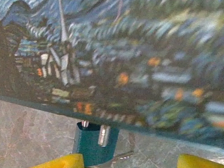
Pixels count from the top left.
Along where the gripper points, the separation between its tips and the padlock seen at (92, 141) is 3 centimeters.
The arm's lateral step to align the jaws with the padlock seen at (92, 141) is 2 centimeters to the left.
